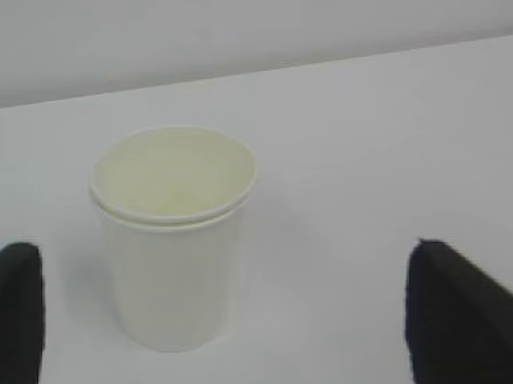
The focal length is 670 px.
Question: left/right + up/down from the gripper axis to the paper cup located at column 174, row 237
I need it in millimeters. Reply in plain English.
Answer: The gripper should go 19mm to the left and 69mm down.

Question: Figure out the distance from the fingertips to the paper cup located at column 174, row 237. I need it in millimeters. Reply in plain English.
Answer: Distance from the fingertips to the paper cup located at column 174, row 237: 149mm.

